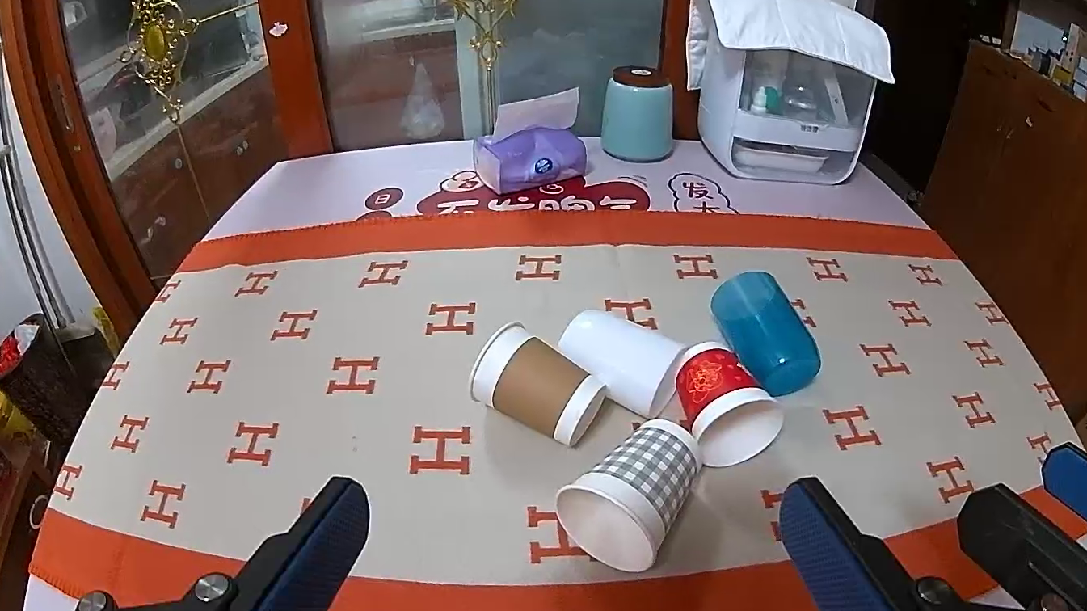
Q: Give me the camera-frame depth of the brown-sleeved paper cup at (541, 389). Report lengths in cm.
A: about 34.4 centimetres
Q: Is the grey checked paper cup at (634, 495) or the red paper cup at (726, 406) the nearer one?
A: the grey checked paper cup
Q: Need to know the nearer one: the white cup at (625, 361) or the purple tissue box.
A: the white cup
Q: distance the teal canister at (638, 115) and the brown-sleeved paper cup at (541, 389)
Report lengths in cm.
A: about 50.6 centimetres
